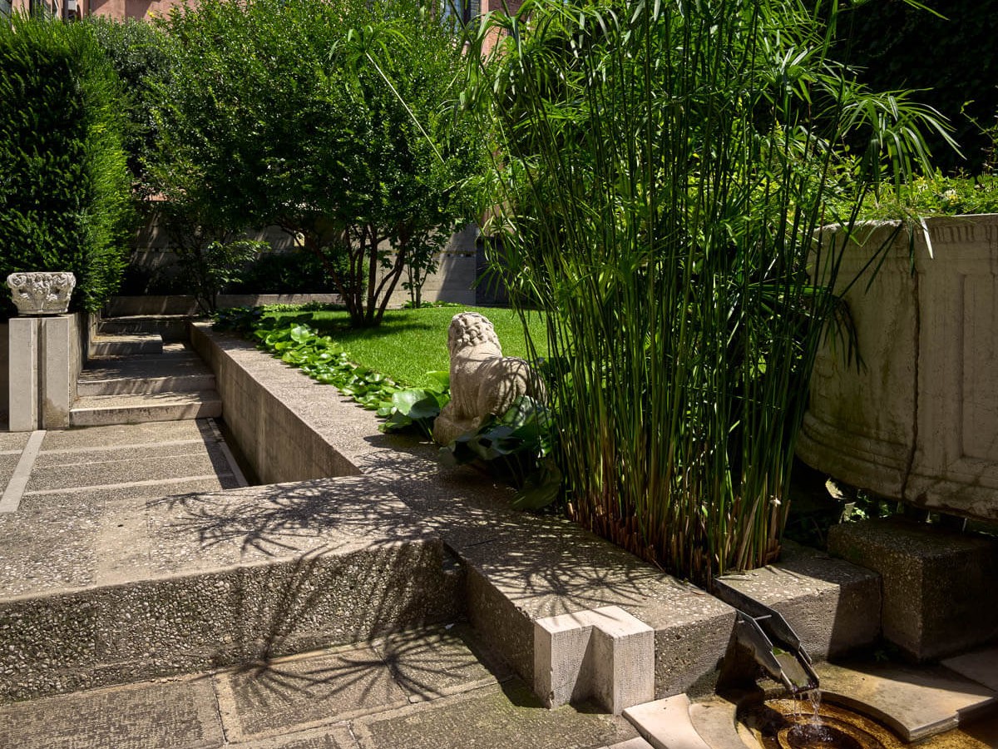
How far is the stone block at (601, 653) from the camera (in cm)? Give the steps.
Opposite edges: (533, 659), (655, 659)
Actual size ≈ 31.2 cm
Size in pixels = 655 - 533 = 122 px
Focal length ≈ 820 px
Depth = focal length * actual size / size in pixels = 820 * 31.2 / 122 = 209.7 cm
